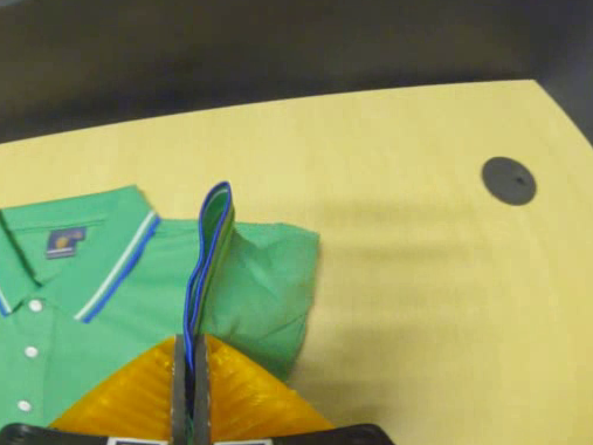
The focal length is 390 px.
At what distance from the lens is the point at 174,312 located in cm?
22.9

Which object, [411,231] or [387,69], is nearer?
[411,231]

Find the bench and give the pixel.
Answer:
[440, 306]

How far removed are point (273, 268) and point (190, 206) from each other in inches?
3.74

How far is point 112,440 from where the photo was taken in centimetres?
6.3

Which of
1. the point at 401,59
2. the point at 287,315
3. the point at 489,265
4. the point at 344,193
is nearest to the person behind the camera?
the point at 287,315

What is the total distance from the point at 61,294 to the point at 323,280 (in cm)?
17.9

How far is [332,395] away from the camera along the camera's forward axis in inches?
8.05

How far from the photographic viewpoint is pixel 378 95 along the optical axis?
36.2cm

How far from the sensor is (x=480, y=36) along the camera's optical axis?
1.011ft

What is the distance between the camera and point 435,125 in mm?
336

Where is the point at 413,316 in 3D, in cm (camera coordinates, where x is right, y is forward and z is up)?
(7.7, 23.0, -6.6)

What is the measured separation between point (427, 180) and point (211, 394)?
255 mm

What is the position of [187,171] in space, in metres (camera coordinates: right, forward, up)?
(-0.090, 0.311, 0.049)

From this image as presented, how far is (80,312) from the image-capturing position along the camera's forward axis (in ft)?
0.734

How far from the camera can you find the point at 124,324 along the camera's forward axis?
0.733ft

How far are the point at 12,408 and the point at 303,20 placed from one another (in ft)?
1.336

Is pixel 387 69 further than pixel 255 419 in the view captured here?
Yes
